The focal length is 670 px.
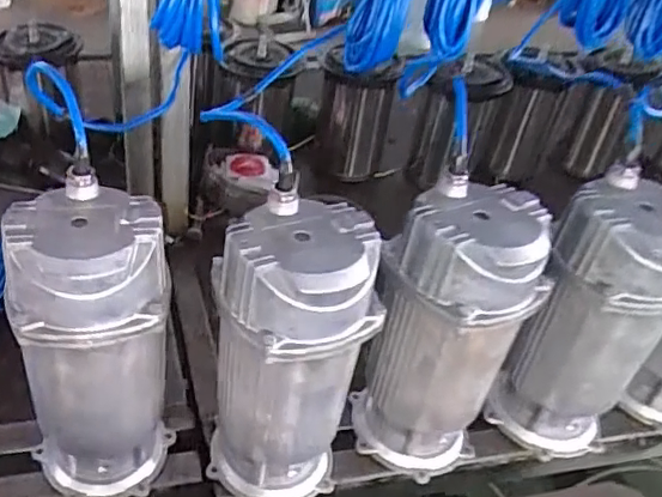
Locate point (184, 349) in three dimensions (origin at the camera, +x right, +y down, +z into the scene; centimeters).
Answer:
(-18.8, 12.9, 84.2)

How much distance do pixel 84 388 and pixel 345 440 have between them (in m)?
0.327

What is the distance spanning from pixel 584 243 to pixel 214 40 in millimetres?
598

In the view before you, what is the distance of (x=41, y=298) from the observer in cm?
48.0

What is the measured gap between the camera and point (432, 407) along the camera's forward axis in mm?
671

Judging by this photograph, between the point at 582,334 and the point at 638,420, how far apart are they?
0.828ft

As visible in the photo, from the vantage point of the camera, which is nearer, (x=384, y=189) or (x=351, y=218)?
(x=351, y=218)

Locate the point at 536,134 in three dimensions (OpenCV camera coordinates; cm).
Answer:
(36.6, -20.5, 126.3)

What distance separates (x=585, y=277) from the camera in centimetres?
64.8

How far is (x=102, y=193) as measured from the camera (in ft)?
1.759

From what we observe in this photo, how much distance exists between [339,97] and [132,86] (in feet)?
1.280

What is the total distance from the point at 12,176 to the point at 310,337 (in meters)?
0.699

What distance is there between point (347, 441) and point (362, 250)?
12.01 inches

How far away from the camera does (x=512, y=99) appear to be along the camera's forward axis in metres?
1.165

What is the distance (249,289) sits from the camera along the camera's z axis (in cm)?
52.1

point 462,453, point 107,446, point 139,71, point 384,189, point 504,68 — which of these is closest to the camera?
point 107,446

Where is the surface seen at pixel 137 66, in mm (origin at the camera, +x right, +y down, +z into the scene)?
(-266, -250, 892)

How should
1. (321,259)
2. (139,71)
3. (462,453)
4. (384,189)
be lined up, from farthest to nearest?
(384,189), (139,71), (462,453), (321,259)

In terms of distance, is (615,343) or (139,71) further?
(139,71)

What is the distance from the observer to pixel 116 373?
0.531 m

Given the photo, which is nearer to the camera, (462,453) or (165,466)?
(165,466)

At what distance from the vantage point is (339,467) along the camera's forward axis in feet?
2.393

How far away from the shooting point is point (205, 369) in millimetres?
835
